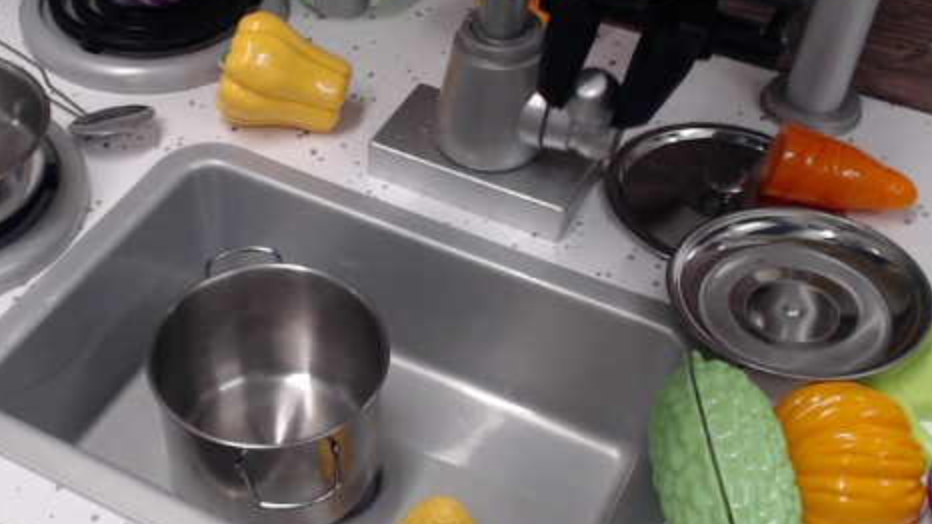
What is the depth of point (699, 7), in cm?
40.3
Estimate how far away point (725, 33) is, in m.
0.408
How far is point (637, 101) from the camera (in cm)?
42.8
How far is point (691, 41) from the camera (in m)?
0.403
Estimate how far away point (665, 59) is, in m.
0.411
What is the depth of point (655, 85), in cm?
42.0
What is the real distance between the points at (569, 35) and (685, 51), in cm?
3.9
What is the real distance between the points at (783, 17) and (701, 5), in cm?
2.7
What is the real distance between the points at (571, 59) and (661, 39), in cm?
3.1
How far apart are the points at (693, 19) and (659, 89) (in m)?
0.028
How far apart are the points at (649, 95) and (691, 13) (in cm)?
3.3
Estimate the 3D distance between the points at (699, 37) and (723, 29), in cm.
1.2
